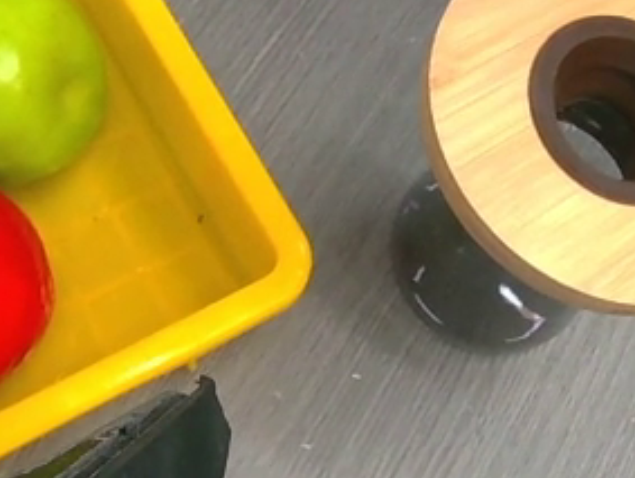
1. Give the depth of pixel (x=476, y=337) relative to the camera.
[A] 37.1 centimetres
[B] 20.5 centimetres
A
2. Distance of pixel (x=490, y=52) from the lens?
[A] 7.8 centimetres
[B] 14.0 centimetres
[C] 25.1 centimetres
C
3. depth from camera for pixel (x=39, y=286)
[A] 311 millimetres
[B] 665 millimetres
A
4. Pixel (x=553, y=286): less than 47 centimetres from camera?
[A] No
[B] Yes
B
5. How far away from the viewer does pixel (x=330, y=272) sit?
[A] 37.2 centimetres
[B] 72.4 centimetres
A
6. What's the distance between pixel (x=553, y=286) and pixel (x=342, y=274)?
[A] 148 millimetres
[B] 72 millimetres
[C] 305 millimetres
A
